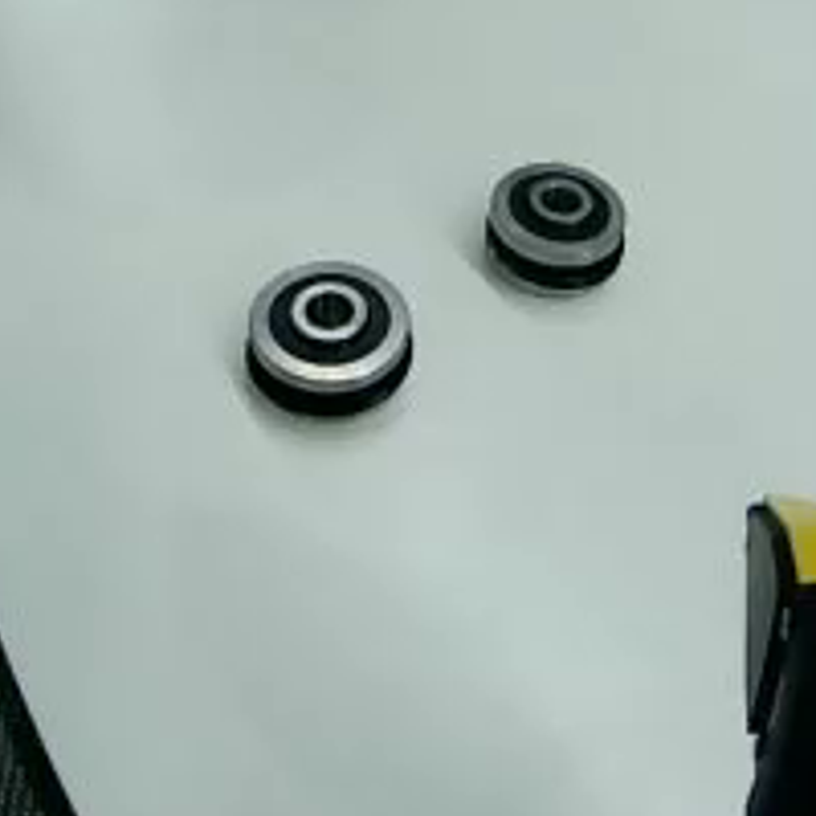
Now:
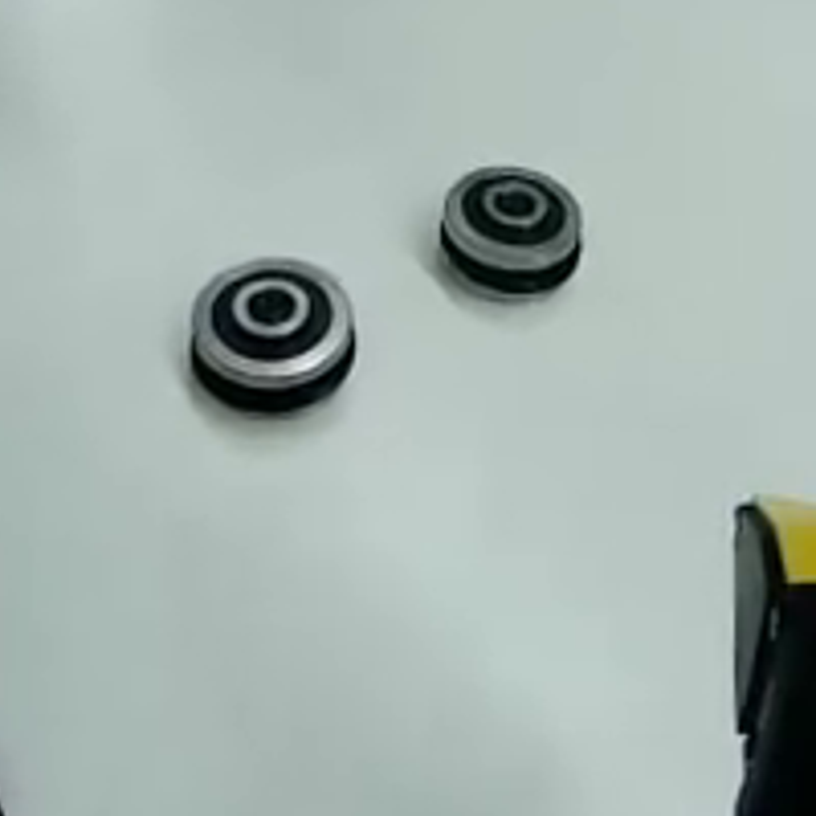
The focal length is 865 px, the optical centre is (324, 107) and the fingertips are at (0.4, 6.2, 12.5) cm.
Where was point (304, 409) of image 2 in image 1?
[360, 414]
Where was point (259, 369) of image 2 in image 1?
[318, 373]
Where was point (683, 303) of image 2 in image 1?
[719, 296]
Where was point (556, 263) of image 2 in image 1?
[602, 258]
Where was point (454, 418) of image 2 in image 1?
[502, 419]
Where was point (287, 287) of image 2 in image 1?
[343, 290]
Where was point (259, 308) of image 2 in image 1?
[317, 311]
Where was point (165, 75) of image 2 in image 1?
[190, 79]
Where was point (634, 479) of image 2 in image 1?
[661, 480]
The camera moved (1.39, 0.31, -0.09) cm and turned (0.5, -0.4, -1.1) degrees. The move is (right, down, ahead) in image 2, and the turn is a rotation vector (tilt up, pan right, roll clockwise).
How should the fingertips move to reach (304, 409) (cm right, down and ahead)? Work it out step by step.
Same point in image 1: (360, 414)
Lens distortion: small
Corrected for the turn = (360, 414) rotated by (-0.5, 0.4, 1.1) degrees = (360, 423)
Disparity in x = 360 − 304 = 56 px
Pixels from centre = 360 − 324 = 36 px
Depth = (focal length × move right − pixels from centre × move ahead) ÷ disparity = (865 × 1.39 − 36 × (-0.09)) ÷ 56 = (1202.35 − (-3.24)) ÷ 56 = 1205.59 ÷ 56 = 21.5 cm
Right of the camera ≈ -0.5 cm
Down from the camera ≈ 7.8 cm
Offset = (right, down, depth) − fingertips = (-0.5, 7.8, 21.5) − (0.4, 6.2, 12.5) = (-0.9, 1.6, 9.0) cm
Would the fingertips close on that exact spot? no
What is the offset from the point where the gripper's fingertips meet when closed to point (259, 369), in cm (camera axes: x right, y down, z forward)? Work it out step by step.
Same point in image 1: (318, 373)
Lens distortion: small
Corrected for the turn = (318, 373) rotated by (-0.5, 0.4, 1.1) degrees = (319, 381)
Disparity in x = 319 − 259 = 60 px
Pixels from centre = 319 − 324 = -5 px
Depth = (focal length × move right − pixels from centre × move ahead) ÷ disparity = (865 × 1.39 − (-5) × (-0.09)) ÷ 60 = (1202.35 − 0.45) ÷ 60 = 1201.9 ÷ 60 = 20.0 cm
Right of the camera ≈ -1.6 cm
Down from the camera ≈ 6.3 cm
Offset = (right, down, depth) − fingertips = (-1.6, 6.3, 20.0) − (0.4, 6.2, 12.5) = (-2.0, 0.1, 7.5) cm
Would the fingertips close on that exact spot? no
